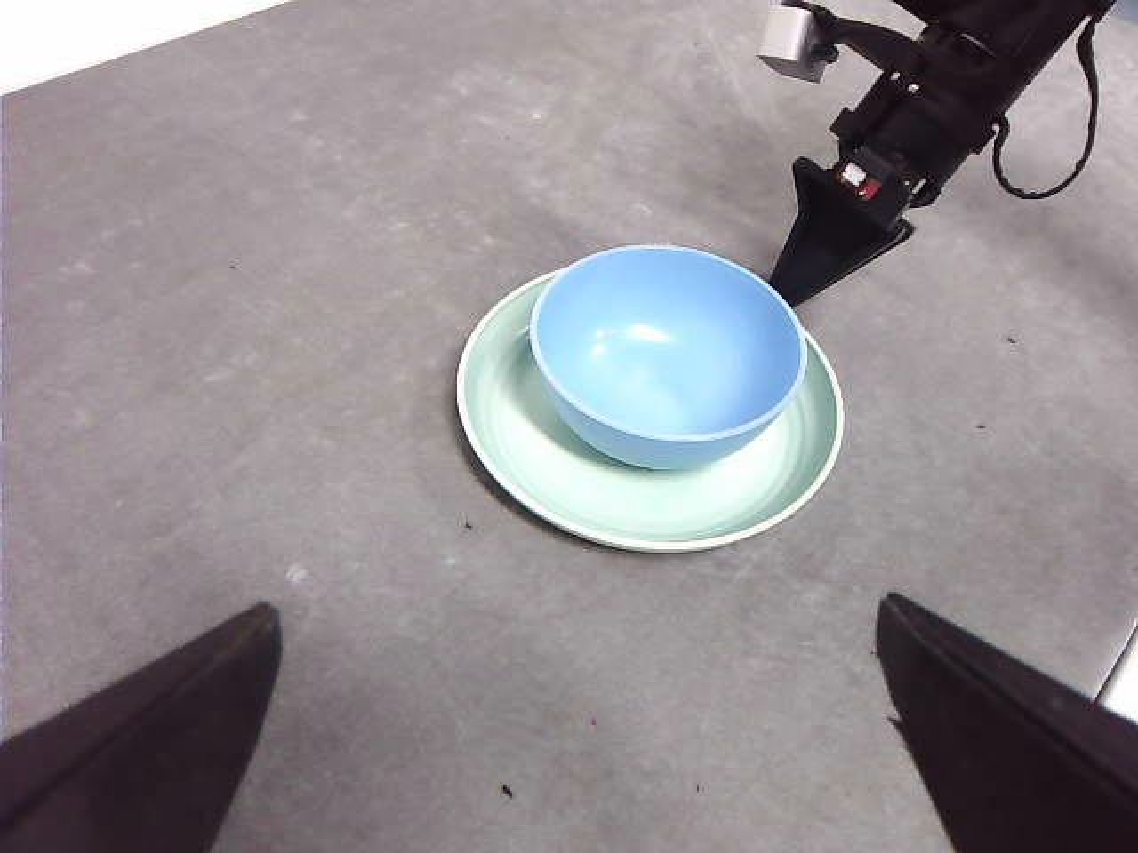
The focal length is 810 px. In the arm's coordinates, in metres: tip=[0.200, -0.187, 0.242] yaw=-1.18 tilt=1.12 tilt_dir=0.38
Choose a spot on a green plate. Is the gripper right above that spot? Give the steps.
Green plate: pixel (617, 505)
Spot straight below the gripper: below the image
Gap right in the image ≈ 0.020 m
Gap up in the image ≈ 0.181 m
Image right, in the arm's axes = (cos(yaw), sin(yaw)) = (cos(-1.18), sin(-1.18)) = (0.381, -0.925)
Image up, in the arm's axes = (-sin(yaw), cos(yaw)) = (0.925, 0.381)
Move = gap right × image right + gap up × image up = 0.020 × (0.381, -0.925) + 0.181 × (0.925, 0.381) = (0.175, 0.050) m
Goal = tip + move = (0.200, -0.187) + (0.175, 0.050) = (0.375, -0.137) m
Distance to move = √(0.175² + 0.050²) = 0.182 m
Lined up (within 0.02 m)? 0.182 ≥ 0.02, so no
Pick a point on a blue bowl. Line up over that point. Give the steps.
Blue bowl: pixel (669, 354)
Spot straight below the gripper: below the image
Gap right in the image ≈ 0.052 m
Gap up in the image ≈ 0.284 m
Image right, in the arm's axes = (cos(yaw), sin(yaw)) = (cos(-1.18), sin(-1.18)) = (0.381, -0.925)
Image up, in the arm's axes = (-sin(yaw), cos(yaw)) = (0.925, 0.381)
Move = gap right × image right + gap up × image up = 0.052 × (0.381, -0.925) + 0.284 × (0.925, 0.381) = (0.283, 0.060) m
Goal = tip + move = (0.200, -0.187) + (0.283, 0.060) = (0.483, -0.127) m
Distance to move = √(0.283² + 0.060²) = 0.289 m
Lined up before moving (within 0.02 m)? 0.289 ≥ 0.02, so no
